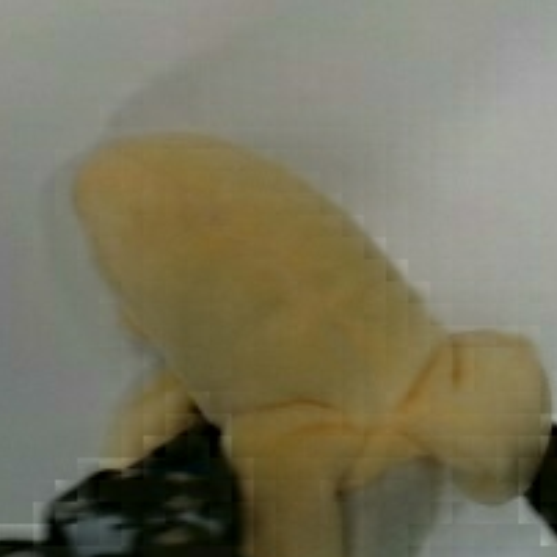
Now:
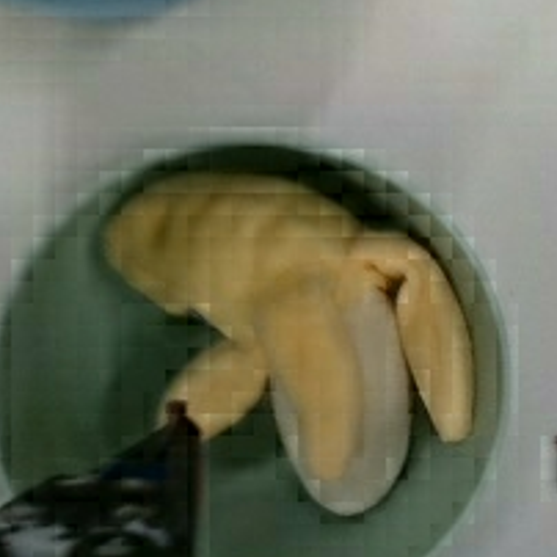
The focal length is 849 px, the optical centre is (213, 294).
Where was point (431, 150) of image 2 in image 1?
out of view
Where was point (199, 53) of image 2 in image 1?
out of view
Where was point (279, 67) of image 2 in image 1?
out of view
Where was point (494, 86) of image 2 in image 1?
out of view
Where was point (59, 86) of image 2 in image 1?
out of view
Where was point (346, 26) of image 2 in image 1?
out of view
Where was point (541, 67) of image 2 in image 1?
out of view
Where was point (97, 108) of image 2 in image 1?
out of view
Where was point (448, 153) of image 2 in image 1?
out of view
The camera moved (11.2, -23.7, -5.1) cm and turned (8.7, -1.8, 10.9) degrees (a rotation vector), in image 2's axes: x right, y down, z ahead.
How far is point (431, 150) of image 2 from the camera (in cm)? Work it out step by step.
In image 1: out of view, so can't triangulate
Depth ≈ 27.2 cm
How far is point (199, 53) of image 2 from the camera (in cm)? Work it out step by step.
In image 1: out of view, so can't triangulate
Depth ≈ 28.0 cm
